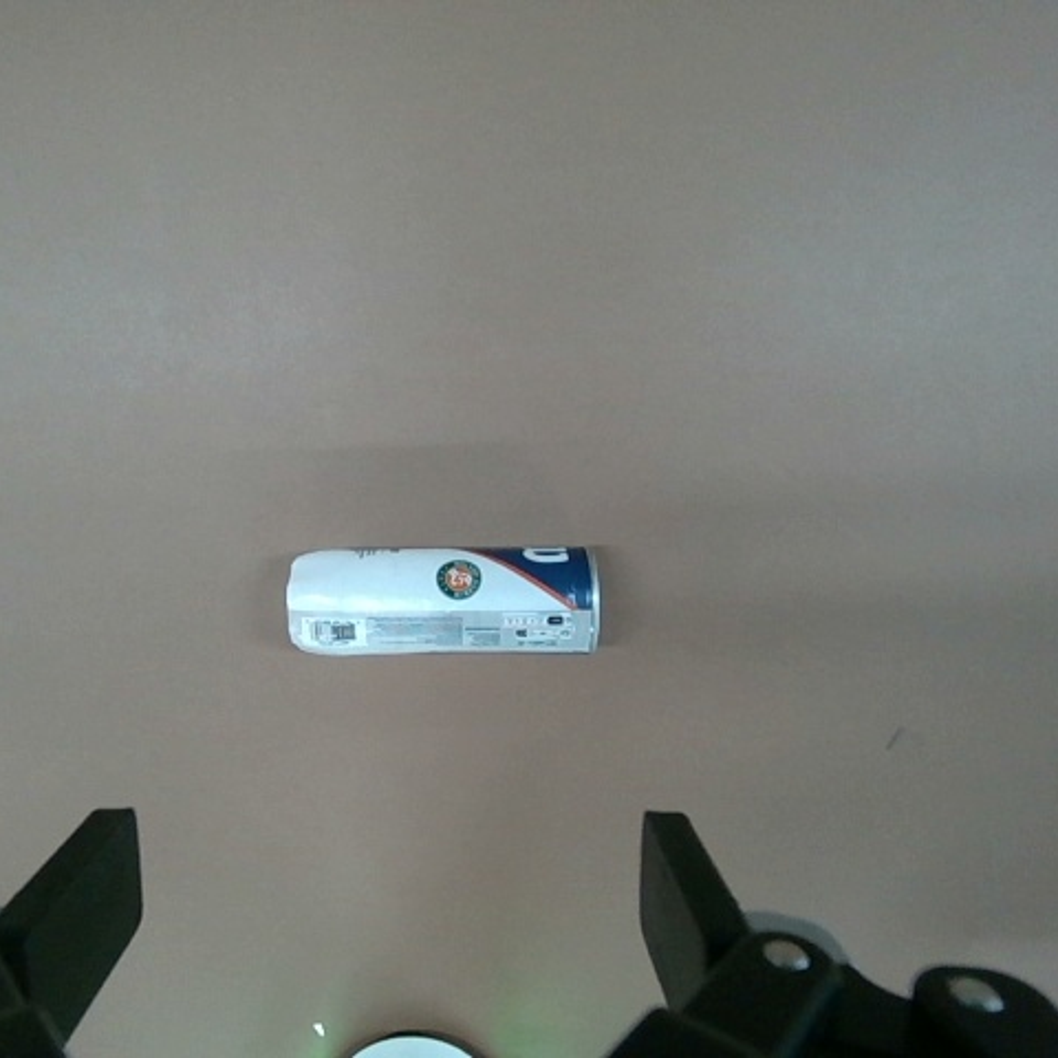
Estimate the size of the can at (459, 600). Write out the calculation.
Actual span ≈ 21.0 cm
Opposite edges: (287, 600), (598, 600)
Span in the image = 598 - 287 = 311 px
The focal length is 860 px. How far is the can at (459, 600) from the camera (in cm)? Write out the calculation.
Distance = focal length · actual span / span in the image = 860 · 21.0 / 311 = 58.1 cm
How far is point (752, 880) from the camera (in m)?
0.681
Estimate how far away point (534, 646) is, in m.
0.595
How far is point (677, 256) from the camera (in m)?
0.603
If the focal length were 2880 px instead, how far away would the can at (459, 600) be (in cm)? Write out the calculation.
Distance = focal length · actual span / span in the image = 2880 · 21.0 / 311 = 194.5 cm
